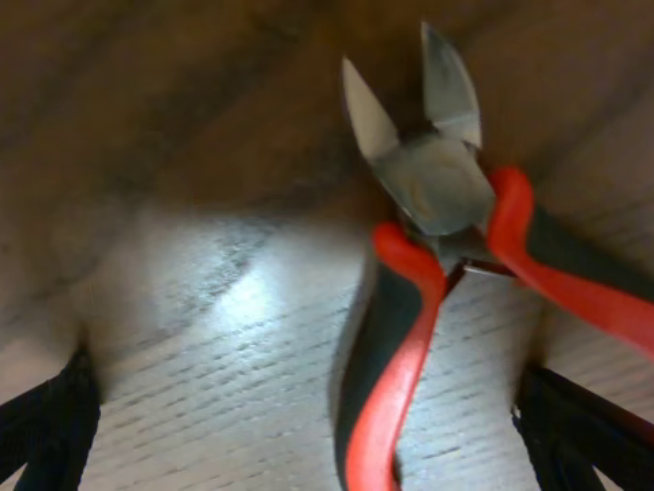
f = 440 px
distance camera to the spot at column 111, row 217 ... 7.6 cm
lens-to-spot at column 82, row 394 distance ... 8.7 cm
lens-to-spot at column 605, row 112 distance ... 7.1 cm
